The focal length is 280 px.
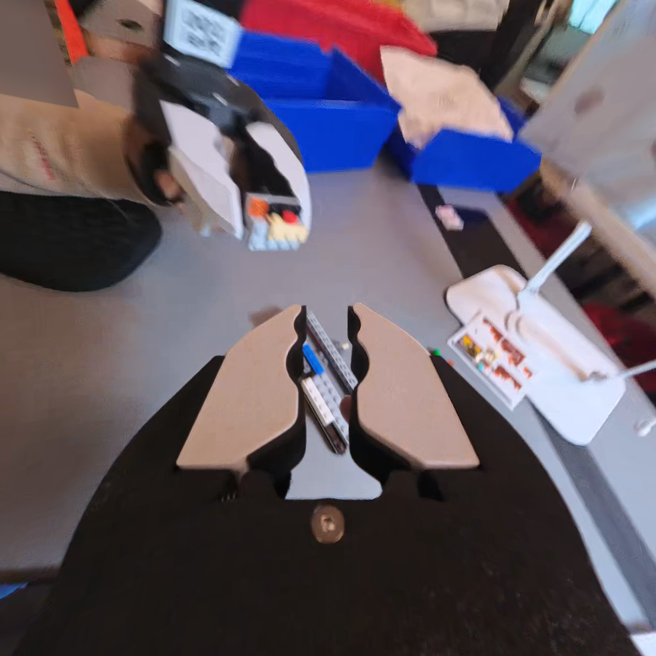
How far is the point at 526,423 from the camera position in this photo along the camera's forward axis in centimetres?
30.2

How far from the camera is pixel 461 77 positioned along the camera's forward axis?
0.565m

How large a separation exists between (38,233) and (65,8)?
0.778m

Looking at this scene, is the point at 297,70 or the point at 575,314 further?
the point at 297,70

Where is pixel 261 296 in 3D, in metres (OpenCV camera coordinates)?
(-0.071, -0.034, 0.303)

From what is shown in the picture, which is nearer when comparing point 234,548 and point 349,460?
point 234,548

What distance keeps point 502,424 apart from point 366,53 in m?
0.791

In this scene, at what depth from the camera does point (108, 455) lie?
200mm

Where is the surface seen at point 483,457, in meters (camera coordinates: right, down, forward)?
(0.035, 0.029, 0.065)

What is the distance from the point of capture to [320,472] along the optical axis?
228 mm

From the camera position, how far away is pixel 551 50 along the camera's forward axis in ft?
13.465

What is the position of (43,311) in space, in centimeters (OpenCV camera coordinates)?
(-24.0, -1.4, 23.8)

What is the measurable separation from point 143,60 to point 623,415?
573 mm

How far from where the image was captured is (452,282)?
39.7 cm

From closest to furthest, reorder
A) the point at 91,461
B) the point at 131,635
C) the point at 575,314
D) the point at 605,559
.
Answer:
the point at 131,635, the point at 91,461, the point at 605,559, the point at 575,314

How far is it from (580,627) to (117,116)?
0.359m

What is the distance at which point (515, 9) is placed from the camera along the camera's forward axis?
2198 mm

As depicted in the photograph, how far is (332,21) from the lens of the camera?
0.535 m

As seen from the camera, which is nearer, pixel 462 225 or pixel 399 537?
pixel 399 537

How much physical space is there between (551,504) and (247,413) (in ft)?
0.227

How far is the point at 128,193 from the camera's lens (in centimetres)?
25.9

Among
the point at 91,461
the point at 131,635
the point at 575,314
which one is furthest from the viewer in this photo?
the point at 575,314

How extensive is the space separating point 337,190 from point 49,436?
0.438 meters
